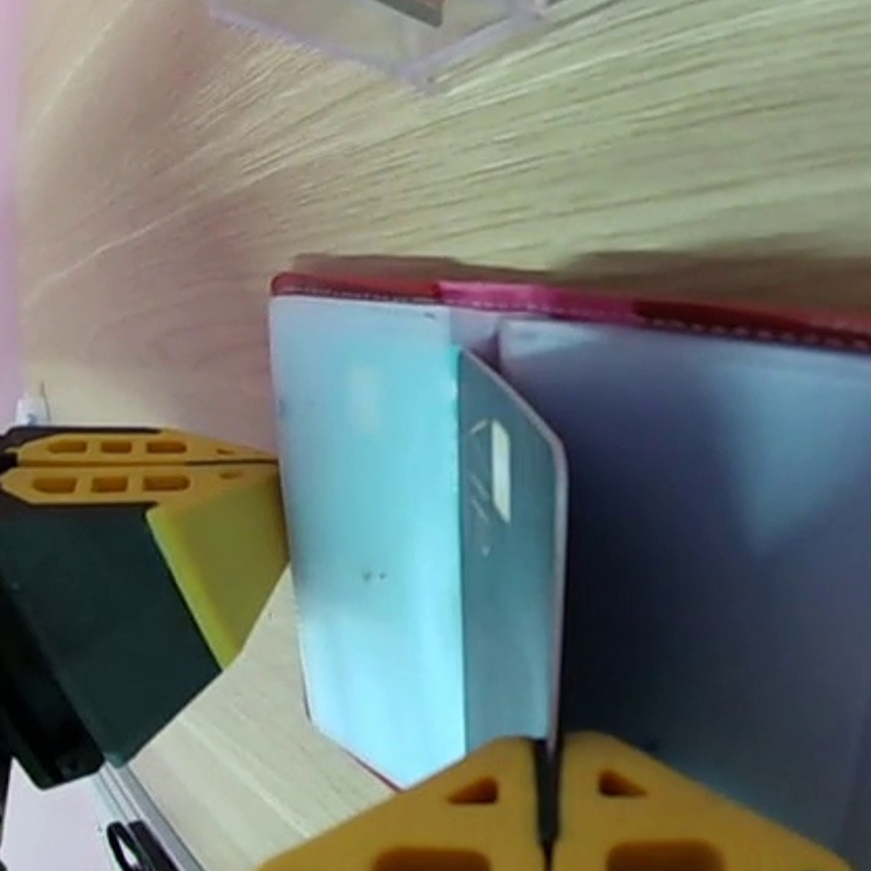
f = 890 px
* **fingertip plane to the wallet at x=792, y=551:** 0.008 m
* **the wallet at x=792, y=551 left or right of hand:** right
* **gripper-frame vertical shift to the wallet at x=792, y=551:** up: 0.026 m
